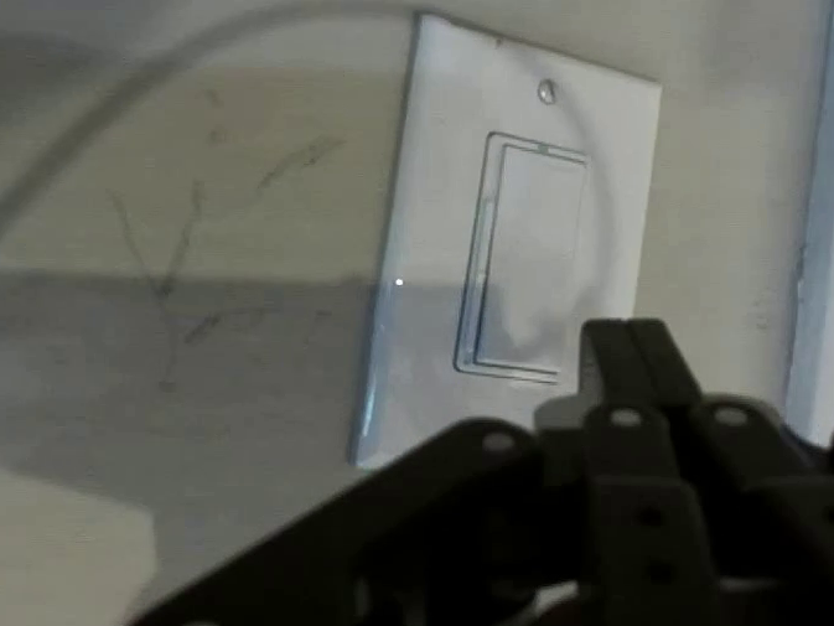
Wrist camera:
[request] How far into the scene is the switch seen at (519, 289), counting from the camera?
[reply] about 254 millimeters
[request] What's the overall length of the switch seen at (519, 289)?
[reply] about 66 millimeters
